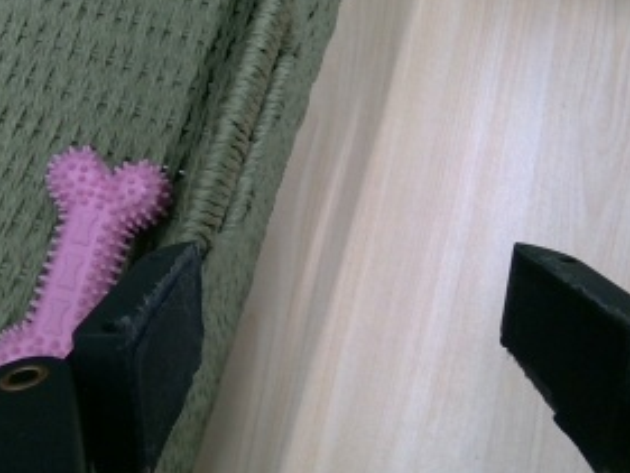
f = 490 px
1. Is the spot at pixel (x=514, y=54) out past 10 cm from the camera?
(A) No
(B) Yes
(B)
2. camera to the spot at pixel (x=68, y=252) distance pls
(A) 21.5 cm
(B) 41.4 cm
(A)
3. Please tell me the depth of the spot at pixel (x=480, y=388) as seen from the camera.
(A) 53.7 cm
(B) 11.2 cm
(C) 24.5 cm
(C)
